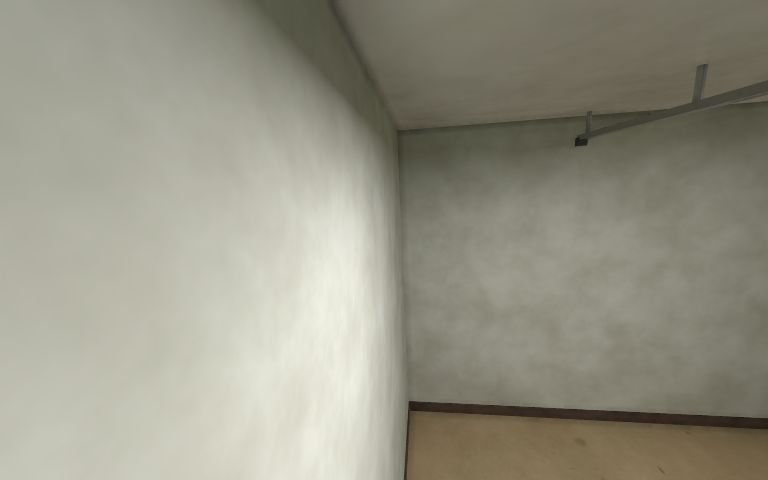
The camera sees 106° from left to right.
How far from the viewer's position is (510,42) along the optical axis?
89.7 centimetres

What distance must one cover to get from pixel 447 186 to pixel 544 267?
41.31 inches

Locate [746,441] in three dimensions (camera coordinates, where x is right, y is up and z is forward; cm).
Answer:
(291.3, -161.9, 233.1)

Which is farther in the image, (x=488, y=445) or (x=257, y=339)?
(x=488, y=445)

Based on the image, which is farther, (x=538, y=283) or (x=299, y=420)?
(x=538, y=283)

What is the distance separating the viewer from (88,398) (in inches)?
6.47

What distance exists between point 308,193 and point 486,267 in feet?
7.338

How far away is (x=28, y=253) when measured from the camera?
0.463 ft

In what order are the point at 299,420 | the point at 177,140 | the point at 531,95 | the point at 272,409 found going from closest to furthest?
the point at 177,140 → the point at 272,409 → the point at 299,420 → the point at 531,95

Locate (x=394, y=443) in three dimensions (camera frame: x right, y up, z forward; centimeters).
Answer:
(5.8, -111.5, 159.0)

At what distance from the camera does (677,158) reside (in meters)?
2.126

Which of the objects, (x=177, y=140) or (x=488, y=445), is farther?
(x=488, y=445)

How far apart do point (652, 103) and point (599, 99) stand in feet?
1.685

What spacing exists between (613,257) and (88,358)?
9.654 ft

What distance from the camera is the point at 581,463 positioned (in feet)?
7.312

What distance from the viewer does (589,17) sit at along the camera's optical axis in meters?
0.776

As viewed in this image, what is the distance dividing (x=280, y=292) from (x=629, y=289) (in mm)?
2917

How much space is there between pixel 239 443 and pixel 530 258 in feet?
8.240

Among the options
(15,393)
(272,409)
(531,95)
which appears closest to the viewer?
(15,393)

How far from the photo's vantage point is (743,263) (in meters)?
2.209

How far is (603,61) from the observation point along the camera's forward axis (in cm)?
109.6

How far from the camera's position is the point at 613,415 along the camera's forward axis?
2.573 m

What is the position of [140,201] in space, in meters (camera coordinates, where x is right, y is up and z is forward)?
(-0.166, 0.026, 0.198)
